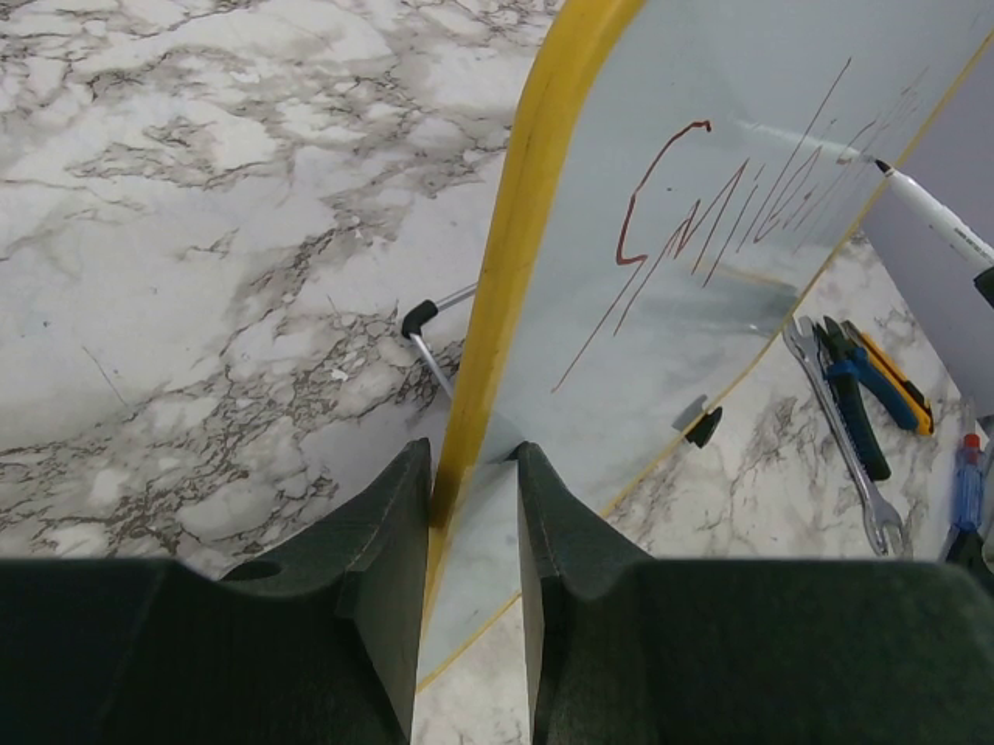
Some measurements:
Q1. From fingertips to the whiteboard at 705,200, what's the distance?
A: 3.1 inches B: 1.6 inches C: 6.2 inches
A1. A

Q2. How far does the hand have to reach forward to get level with the white marker at 940,218?
A: 11.3 inches B: 3.1 inches C: 5.9 inches
A2. C

Q3. right of the claw: the white marker at 940,218?
A: No B: Yes
A3. B

